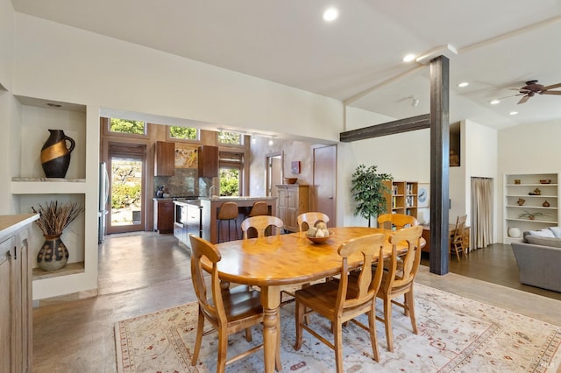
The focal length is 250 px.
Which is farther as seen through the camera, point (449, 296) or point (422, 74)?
point (422, 74)

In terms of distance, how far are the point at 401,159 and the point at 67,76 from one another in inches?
253

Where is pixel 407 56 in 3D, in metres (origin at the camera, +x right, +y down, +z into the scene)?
(1.70, -1.75, 3.40)

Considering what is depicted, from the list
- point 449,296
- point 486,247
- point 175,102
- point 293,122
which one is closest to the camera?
point 449,296

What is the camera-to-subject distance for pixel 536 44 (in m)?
3.00

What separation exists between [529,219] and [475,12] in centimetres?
679

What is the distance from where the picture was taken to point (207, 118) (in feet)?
11.8

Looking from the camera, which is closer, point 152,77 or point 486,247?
point 152,77

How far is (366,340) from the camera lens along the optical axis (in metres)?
2.04

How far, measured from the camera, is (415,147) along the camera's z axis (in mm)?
6652

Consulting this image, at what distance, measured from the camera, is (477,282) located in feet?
10.6

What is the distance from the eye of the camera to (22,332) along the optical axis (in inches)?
49.5

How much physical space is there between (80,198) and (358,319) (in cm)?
333

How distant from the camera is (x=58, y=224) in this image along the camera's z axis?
8.92 feet

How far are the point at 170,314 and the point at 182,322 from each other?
0.22 m

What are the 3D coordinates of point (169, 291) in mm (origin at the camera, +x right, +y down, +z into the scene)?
(-1306, 1234, 2984)

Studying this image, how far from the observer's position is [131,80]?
3074 mm

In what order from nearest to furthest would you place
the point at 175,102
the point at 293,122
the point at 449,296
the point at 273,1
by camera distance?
the point at 273,1
the point at 449,296
the point at 175,102
the point at 293,122

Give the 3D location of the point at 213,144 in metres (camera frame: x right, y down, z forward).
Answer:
(-2.15, -1.33, 8.12)

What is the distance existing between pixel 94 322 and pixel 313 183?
4645 mm

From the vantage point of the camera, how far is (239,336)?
81.9 inches

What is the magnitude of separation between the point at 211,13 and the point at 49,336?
3257mm

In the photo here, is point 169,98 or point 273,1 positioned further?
point 169,98
